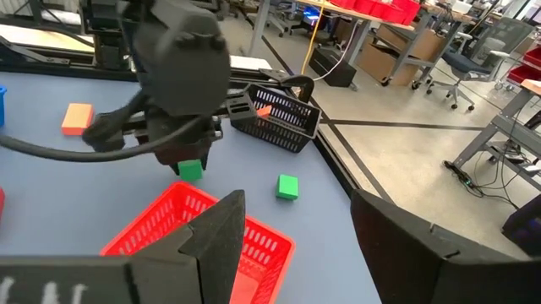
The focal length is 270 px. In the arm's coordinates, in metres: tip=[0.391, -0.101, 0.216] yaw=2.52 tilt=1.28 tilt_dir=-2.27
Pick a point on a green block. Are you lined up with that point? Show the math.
Green block: at (288, 181)
Where the gripper would land if lowered straight down: below the image
Error right in the image ≈ 0.066 m
Error up in the image ≈ 0.219 m
Image right, in the arm's axes = (cos(yaw), sin(yaw)) = (cos(2.52), sin(2.52)) = (-0.813, 0.582)
Image up, in the arm's axes = (-sin(yaw), cos(yaw)) = (-0.582, -0.813)
Move = error right × image right + error up × image up = 0.066 × (-0.813, 0.582) + 0.219 × (-0.582, -0.813) = (-0.181, -0.140) m
Target = tip + move = (0.391, -0.101) + (-0.181, -0.140) = (0.210, -0.241) m
Length of the move = √((-0.181)² + (-0.140)²) = 0.229 m
Lined up (within 0.02 m)? 0.229 ≥ 0.02, so no
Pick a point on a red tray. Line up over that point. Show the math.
Red tray: at (183, 202)
Where the gripper would land if lowered straight down: below the image
Error right in the image ≈ -0.070 m
Error up in the image ≈ 0.138 m
Image right, in the arm's axes = (cos(yaw), sin(yaw)) = (cos(2.52), sin(2.52)) = (-0.813, 0.582)
Image up, in the arm's axes = (-sin(yaw), cos(yaw)) = (-0.582, -0.813)
Move = error right × image right + error up × image up = -0.070 × (-0.813, 0.582) + 0.138 × (-0.582, -0.813) = (-0.023, -0.153) m
Target = tip + move = (0.391, -0.101) + (-0.023, -0.153) = (0.368, -0.254) m
Length of the move = √((-0.023)² + (-0.153)²) = 0.155 m
Lined up to begin with (within 0.02 m)? 0.155 ≥ 0.02, so no
